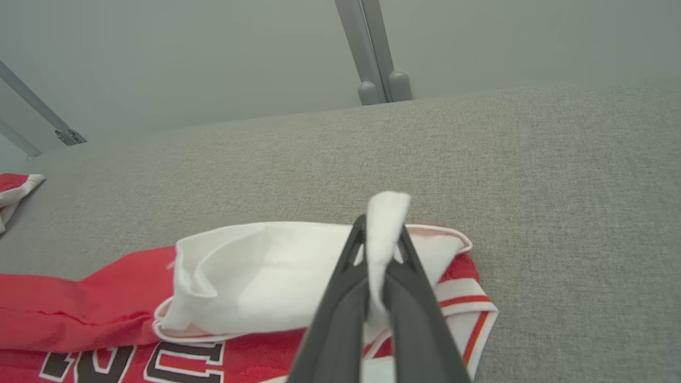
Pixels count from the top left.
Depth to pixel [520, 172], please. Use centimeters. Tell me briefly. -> Close to 21.6 centimetres.
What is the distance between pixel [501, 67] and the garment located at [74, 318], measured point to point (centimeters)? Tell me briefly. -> Roughly 61.9 centimetres in a straight line.
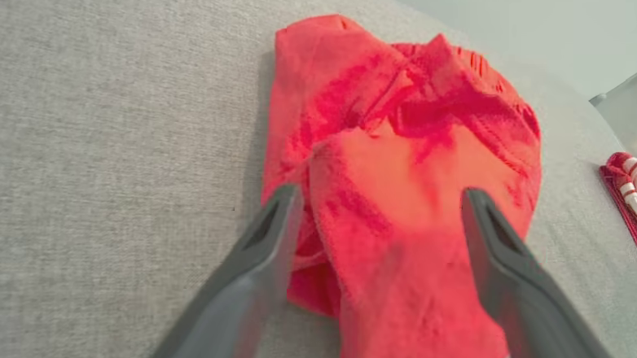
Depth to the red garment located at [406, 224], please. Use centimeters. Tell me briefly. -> Close to 12.9 centimetres.
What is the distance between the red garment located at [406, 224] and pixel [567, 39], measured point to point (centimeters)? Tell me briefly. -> Roughly 96.1 centimetres in a straight line.
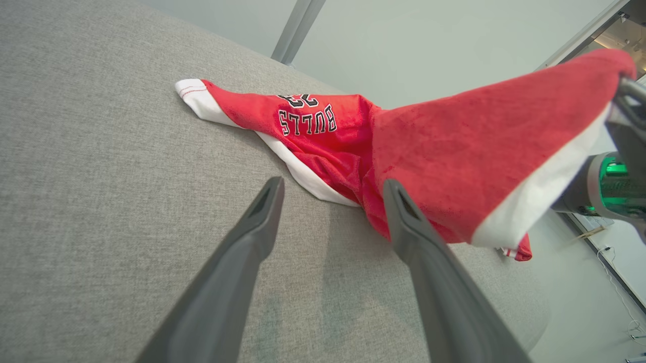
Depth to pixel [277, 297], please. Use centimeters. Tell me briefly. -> Close to 15.2 centimetres.
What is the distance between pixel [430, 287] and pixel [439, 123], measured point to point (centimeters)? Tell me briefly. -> Roughly 11.9 centimetres in a straight line.
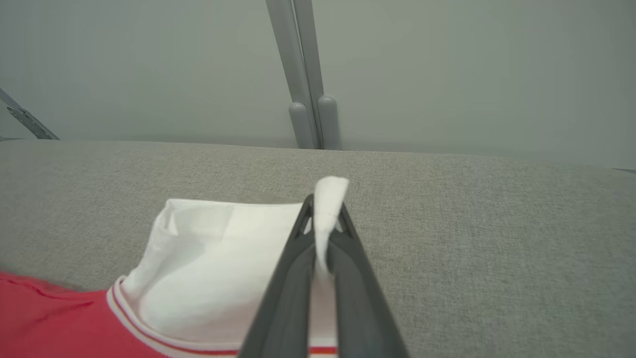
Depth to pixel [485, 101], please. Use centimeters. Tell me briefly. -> Close to 44.0 centimetres.
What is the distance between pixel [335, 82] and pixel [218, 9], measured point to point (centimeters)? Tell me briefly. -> Roughly 22.8 centimetres in a straight line.
